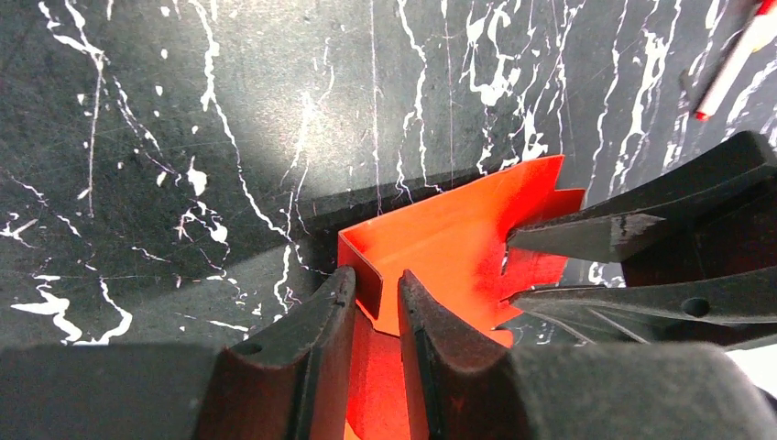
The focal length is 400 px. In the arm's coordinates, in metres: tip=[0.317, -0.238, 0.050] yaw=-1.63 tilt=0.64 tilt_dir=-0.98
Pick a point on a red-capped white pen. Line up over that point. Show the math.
Red-capped white pen: pixel (728, 69)
Going straight down, the gripper lands at: (375, 271)
Gap right in the picture ≈ 0.301 m
Gap up in the picture ≈ 0.051 m
Picture right, in the arm's axes = (cos(yaw), sin(yaw)) = (cos(-1.63), sin(-1.63)) = (-0.059, -0.998)
Picture up, in the arm's axes = (-sin(yaw), cos(yaw)) = (0.998, -0.059)
Move = gap right · picture right + gap up · picture up = 0.301 · (-0.059, -0.998) + 0.051 · (0.998, -0.059) = (0.033, -0.303) m
Goal = tip + move = (0.317, -0.238) + (0.033, -0.303) = (0.350, -0.541) m
Distance to move = √(0.033² + (-0.303)²) = 0.305 m
Lined up before the move (within 0.02 m)? 0.305 ≥ 0.02, so no
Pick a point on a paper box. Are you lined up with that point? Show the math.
Paper box: pixel (449, 238)
Going straight down, the gripper lands at: (375, 271)
Gap right in the picture ≈ 0.058 m
Gap up in the picture ≈ -0.017 m, ignoring height (the point only appears above the landing spot because of the viewpoint)
Picture right, in the arm's axes = (cos(yaw), sin(yaw)) = (cos(-1.63), sin(-1.63)) = (-0.059, -0.998)
Picture up, in the arm's axes = (-sin(yaw), cos(yaw)) = (0.998, -0.059)
Move = gap right · picture right + gap up · picture up = 0.058 · (-0.059, -0.998) + (-0.017) · (0.998, -0.059) = (-0.020, -0.057) m
Goal = tip + move = (0.317, -0.238) + (-0.020, -0.057) = (0.297, -0.295) m
Distance to move = √((-0.020)² + (-0.057)²) = 0.060 m
Lined up (within 0.02 m)? 0.060 ≥ 0.02, so no
